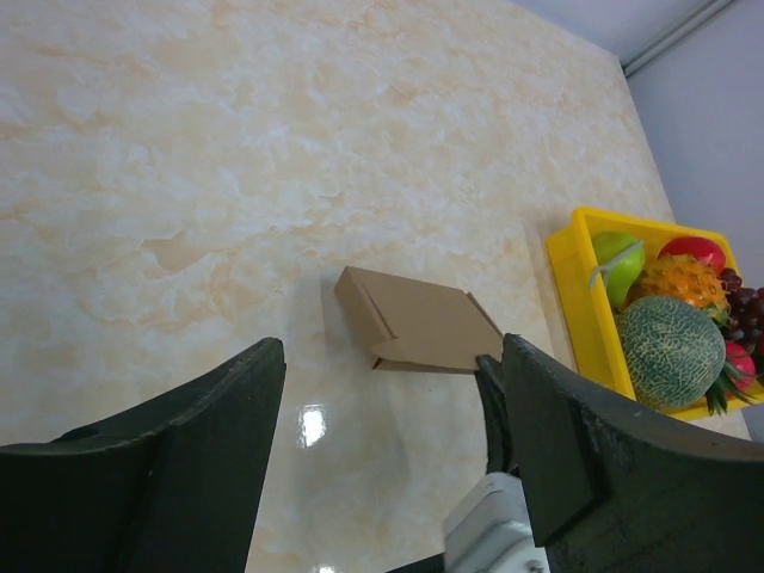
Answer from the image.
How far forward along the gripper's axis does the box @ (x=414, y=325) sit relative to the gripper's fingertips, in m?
0.116m
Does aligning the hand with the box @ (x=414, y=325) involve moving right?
yes
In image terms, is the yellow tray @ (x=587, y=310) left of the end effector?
no
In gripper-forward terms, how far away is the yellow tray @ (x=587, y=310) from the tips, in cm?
22.6cm
